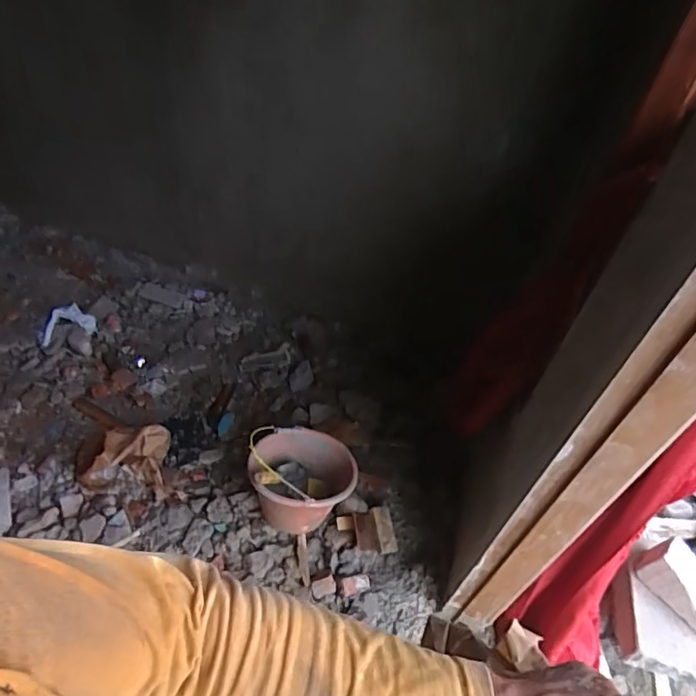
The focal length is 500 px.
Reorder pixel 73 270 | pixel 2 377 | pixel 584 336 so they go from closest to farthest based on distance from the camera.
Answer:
1. pixel 584 336
2. pixel 2 377
3. pixel 73 270

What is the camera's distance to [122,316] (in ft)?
6.53

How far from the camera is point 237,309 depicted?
6.801 feet

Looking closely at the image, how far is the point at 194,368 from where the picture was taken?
1.83 metres

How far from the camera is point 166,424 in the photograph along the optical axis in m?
1.59

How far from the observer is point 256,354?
1807mm

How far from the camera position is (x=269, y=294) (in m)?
2.16

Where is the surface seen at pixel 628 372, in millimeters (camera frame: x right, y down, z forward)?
(355, 32, 653)

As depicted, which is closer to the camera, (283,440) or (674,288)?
(674,288)

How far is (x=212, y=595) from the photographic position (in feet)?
1.04

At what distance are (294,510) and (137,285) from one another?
4.213ft

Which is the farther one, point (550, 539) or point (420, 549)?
point (420, 549)

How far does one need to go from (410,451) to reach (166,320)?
1.10 meters

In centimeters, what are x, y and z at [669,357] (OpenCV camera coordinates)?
(38.0, 1.2, 61.2)

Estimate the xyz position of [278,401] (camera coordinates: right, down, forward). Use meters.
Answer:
(-0.241, 0.184, 1.704)

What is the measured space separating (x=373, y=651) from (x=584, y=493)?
0.59 metres

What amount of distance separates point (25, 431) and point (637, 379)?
1.69m

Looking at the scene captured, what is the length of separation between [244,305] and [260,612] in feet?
6.33

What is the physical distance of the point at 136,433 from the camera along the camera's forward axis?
4.777 ft

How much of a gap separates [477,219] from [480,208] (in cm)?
3.8

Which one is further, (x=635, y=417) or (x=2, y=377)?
(x=2, y=377)

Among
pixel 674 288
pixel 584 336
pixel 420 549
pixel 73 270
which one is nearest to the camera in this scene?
pixel 674 288

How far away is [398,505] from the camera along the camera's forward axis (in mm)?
1482
